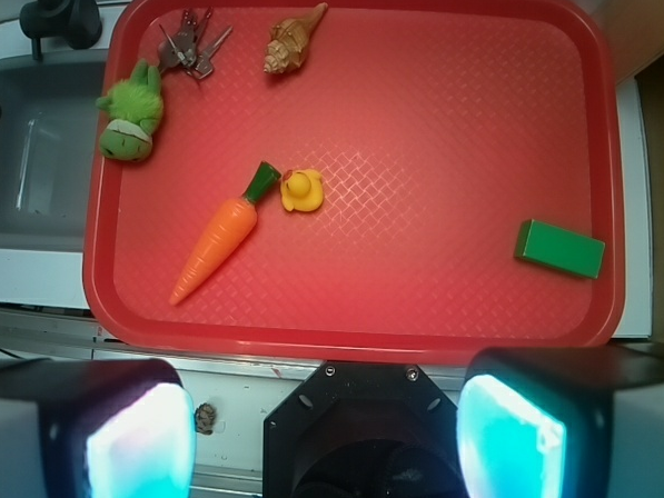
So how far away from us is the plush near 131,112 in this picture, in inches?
10.2 inches

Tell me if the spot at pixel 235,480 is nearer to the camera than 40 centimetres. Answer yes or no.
yes

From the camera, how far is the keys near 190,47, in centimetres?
29.1 centimetres

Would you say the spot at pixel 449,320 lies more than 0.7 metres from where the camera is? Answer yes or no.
no

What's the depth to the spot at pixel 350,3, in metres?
0.300 metres

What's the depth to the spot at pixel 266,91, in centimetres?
29.5 centimetres

